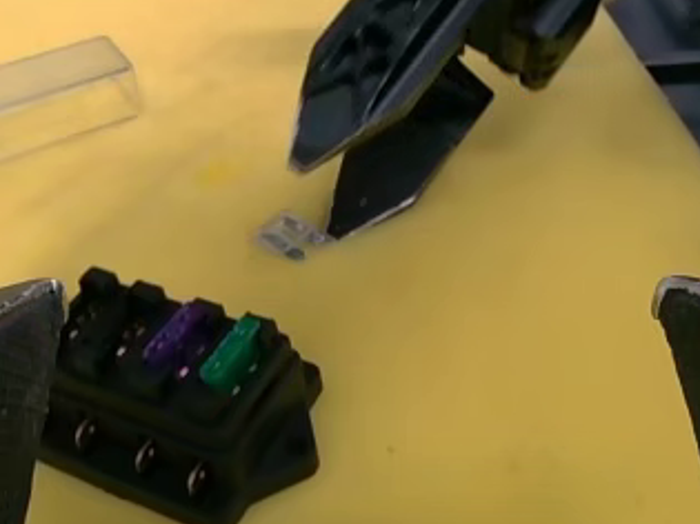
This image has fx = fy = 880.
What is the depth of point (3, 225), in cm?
30.5
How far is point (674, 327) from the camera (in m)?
0.100
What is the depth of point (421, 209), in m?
0.276
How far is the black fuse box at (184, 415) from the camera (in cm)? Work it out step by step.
Physical size ≈ 4.9 cm
Endpoints: (156, 509), (217, 307)
Size in pixels = sqrt((217 - 156)^2 + (509 - 307)^2) = 211 px
Distance = focal length * physical size / size in pixels = 880 * 4.9 / 211 = 20.4 cm
